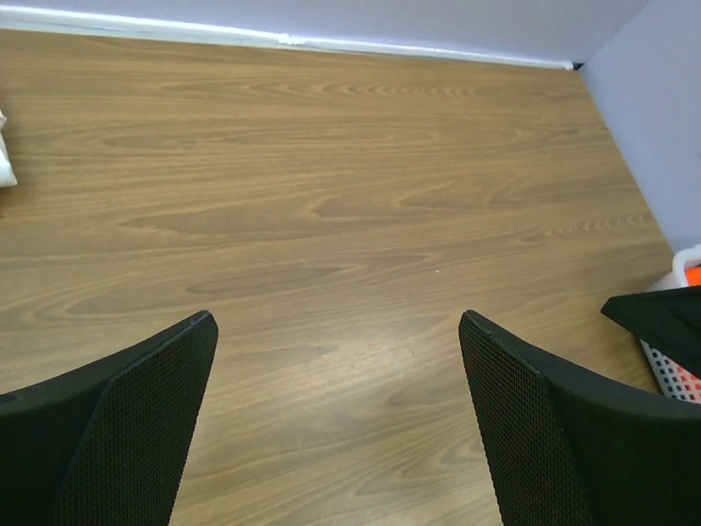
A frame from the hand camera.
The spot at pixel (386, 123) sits 55 cm from the camera.
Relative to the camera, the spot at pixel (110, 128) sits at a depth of 43 cm.
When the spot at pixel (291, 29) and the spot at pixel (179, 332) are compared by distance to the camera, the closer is the spot at pixel (179, 332).
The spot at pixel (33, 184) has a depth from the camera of 39 cm.
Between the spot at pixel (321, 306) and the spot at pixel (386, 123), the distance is 27 cm.
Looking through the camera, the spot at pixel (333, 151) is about 51 cm away.
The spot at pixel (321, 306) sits 43 cm from the camera.
